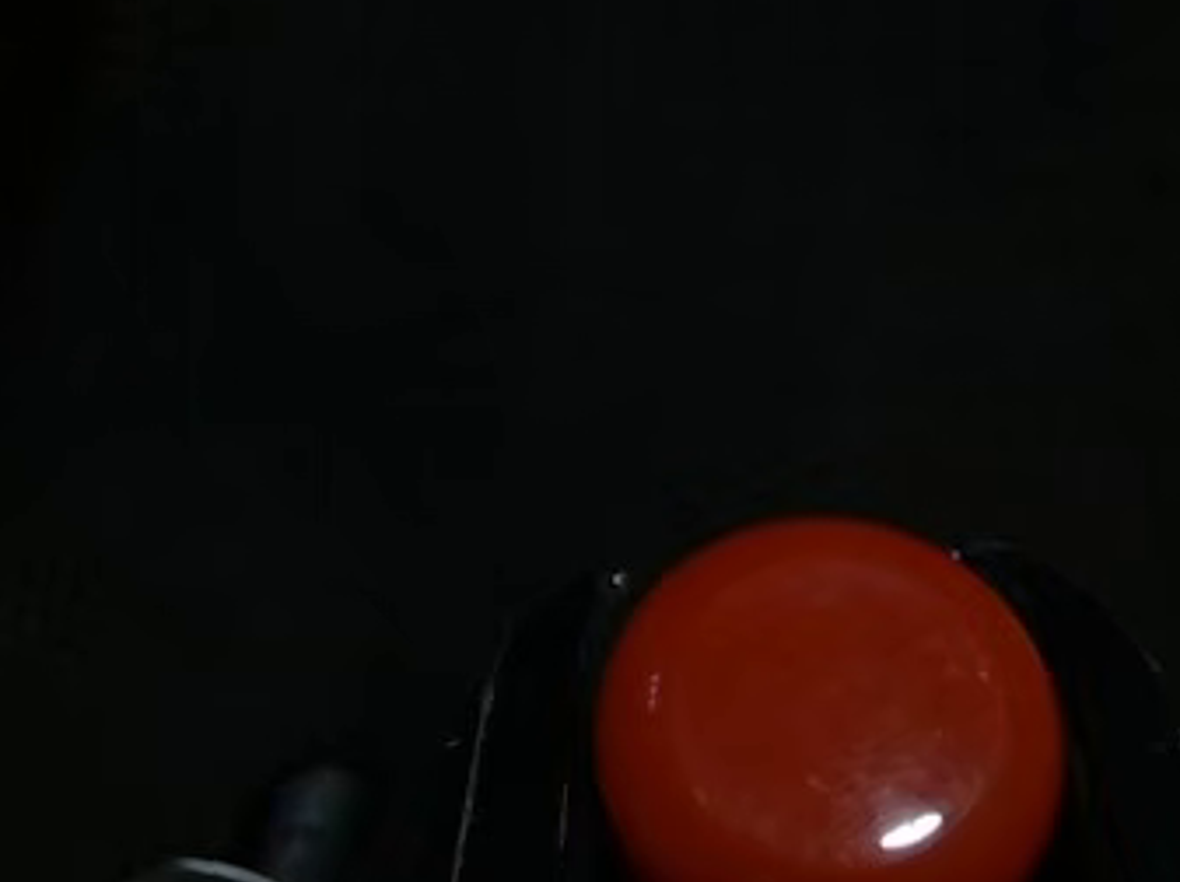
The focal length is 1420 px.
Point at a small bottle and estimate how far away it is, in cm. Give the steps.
Pixel: (828, 740)
Edges: (628, 868), (1031, 868)
Apparent span = 1031 - 628 = 403 px
True span ≈ 2.0 cm
Distance from the camera = focal length · true span / apparent span = 1420 · 2.0 / 403 = 7.0 cm
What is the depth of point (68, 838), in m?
0.606
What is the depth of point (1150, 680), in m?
0.081
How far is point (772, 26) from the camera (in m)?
0.676
